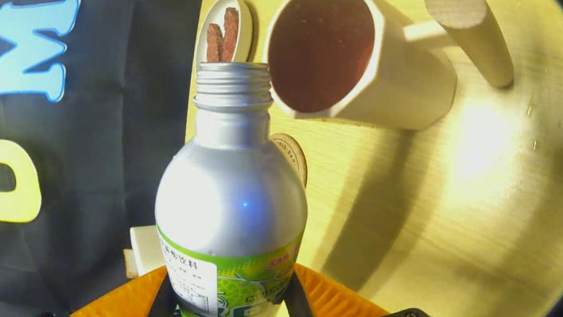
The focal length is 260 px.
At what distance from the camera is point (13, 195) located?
404mm

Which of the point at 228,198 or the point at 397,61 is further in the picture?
the point at 397,61

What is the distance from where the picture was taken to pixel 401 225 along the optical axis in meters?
0.204

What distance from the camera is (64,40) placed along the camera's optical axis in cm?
42.1

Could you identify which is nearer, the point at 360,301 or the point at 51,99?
the point at 360,301

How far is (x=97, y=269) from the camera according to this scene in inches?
22.72

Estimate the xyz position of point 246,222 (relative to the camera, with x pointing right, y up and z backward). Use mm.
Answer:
(-11, -24, -82)

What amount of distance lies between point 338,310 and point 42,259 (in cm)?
85.2

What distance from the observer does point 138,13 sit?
0.513m

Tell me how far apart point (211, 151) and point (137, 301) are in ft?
0.284

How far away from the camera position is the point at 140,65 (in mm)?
555

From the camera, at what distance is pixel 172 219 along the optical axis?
8.3 cm

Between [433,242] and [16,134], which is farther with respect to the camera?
[16,134]

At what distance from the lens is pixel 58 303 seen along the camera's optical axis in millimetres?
497

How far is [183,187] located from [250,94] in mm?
43

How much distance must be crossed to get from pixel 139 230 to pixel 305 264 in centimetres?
36.4

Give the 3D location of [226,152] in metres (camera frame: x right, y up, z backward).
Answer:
(-0.019, 0.003, -0.087)
